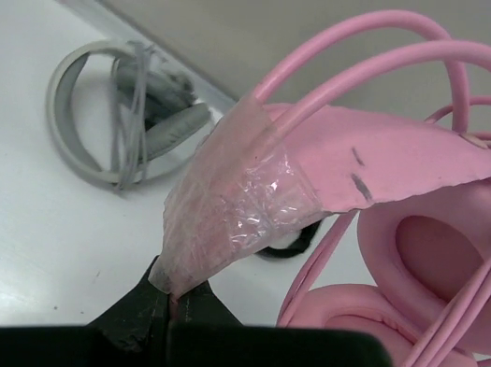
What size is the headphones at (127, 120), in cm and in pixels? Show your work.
Real size ≈ 17.3 cm
Opposite edges: (79, 48), (163, 174)
Apparent size = √((163 − 79)² + (174 − 48)²) = 151 px
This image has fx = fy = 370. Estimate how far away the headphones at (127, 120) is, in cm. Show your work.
Distance = focal length × real size ÷ apparent size = 370 × 17.3 ÷ 151 = 42.4 cm
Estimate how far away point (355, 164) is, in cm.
10.8
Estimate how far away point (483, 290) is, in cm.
15.8
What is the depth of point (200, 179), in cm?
10.6
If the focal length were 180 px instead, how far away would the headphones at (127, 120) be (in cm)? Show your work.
Distance = focal length × real size ÷ apparent size = 180 × 17.3 ÷ 151 = 20.6 cm
